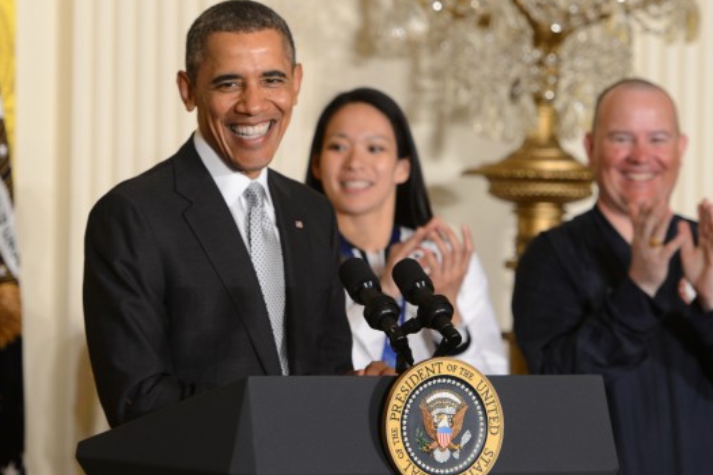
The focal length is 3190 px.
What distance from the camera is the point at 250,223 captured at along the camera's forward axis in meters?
5.27

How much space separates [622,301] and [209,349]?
6.80ft

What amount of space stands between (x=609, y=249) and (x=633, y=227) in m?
0.34

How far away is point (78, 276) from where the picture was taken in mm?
9567

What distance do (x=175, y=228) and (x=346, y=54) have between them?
17.5 ft

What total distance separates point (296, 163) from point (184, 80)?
4805 millimetres

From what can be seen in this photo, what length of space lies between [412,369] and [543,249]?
3.24 metres

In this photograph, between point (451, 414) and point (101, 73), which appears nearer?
point (451, 414)

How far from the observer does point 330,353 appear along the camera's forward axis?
537 centimetres

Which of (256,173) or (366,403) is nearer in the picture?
(366,403)

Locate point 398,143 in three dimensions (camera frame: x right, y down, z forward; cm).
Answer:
(11, -24, 814)

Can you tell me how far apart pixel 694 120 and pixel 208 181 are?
233 inches

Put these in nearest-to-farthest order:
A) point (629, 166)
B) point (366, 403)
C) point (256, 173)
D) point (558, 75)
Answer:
1. point (366, 403)
2. point (256, 173)
3. point (629, 166)
4. point (558, 75)

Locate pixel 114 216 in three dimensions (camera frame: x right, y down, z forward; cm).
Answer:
(-38, -3, 497)

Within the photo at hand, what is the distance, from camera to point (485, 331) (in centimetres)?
798

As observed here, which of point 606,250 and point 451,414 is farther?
point 606,250

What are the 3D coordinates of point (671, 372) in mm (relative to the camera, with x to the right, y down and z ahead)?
(704, 302, 7122)

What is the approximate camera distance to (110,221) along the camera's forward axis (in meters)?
4.97

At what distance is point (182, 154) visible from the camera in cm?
527

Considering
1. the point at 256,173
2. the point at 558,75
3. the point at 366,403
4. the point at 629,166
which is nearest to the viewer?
the point at 366,403

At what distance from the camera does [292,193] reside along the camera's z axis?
5.57m

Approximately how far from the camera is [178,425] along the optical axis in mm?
4326

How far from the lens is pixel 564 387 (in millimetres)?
4487
